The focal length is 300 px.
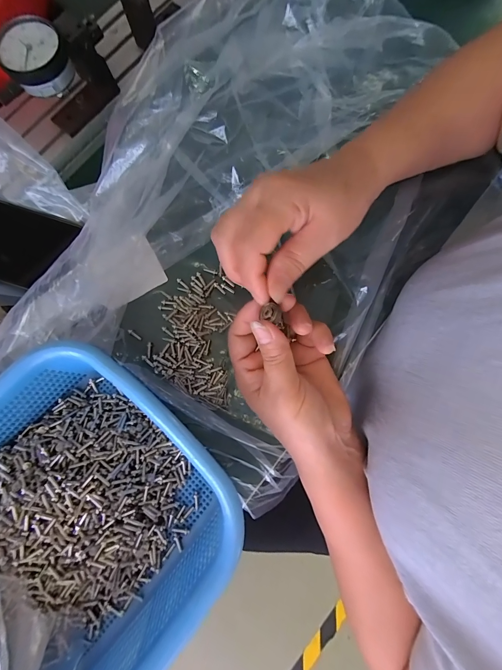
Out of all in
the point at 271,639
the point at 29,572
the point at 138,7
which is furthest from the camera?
the point at 271,639

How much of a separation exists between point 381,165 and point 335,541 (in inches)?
11.52

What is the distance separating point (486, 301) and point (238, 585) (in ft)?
3.80

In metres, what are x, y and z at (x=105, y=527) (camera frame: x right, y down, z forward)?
(-0.112, 0.145, 0.241)

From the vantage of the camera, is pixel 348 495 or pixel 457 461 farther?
pixel 348 495

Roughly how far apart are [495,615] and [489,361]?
121mm

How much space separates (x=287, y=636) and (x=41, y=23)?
139.9 centimetres

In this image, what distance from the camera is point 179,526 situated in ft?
0.88

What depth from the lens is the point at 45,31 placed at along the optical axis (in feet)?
0.73

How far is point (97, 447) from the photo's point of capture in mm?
250

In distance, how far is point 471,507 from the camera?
166 millimetres

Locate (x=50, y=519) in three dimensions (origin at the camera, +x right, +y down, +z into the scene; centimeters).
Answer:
(-14.8, 13.4, 23.0)

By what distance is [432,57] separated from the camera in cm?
28.4

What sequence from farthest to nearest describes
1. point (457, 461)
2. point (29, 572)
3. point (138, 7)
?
point (138, 7) → point (29, 572) → point (457, 461)

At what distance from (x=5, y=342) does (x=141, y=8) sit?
0.33m

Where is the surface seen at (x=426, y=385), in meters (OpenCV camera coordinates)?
(0.114, 0.032, 0.205)

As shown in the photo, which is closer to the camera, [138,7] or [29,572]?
[29,572]

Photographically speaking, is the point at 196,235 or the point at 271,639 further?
the point at 271,639

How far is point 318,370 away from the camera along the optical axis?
0.852 feet

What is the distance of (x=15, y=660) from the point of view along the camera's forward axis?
8.69 inches

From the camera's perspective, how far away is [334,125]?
26.9 centimetres

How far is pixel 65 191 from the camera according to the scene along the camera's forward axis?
0.28 metres

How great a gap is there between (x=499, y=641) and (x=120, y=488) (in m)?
0.24
